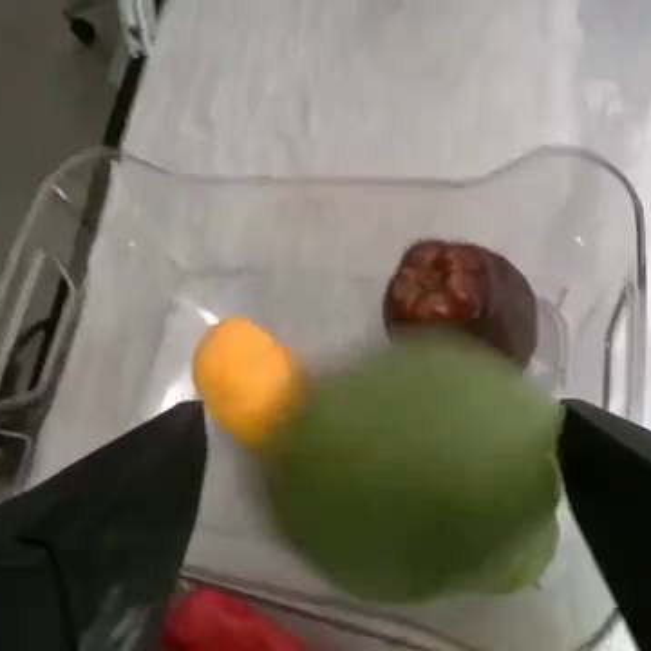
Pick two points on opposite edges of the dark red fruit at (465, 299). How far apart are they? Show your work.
Real span ≈ 3.7 cm
Opposite edges: (458, 330), (478, 247)
Apparent span = √((478 − 458)² + (330 − 247)²) = 85 px
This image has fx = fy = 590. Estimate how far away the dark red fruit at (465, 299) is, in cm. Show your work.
Distance from the camera = focal length × real span / apparent span = 590 × 3.7 / 85 = 25.7 cm
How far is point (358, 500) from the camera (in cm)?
11.3
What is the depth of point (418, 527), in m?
0.108
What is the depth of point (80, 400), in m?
0.378
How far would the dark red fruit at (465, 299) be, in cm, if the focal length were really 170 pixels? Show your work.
Distance from the camera = focal length × real span / apparent span = 170 × 3.7 / 85 = 7.4 cm
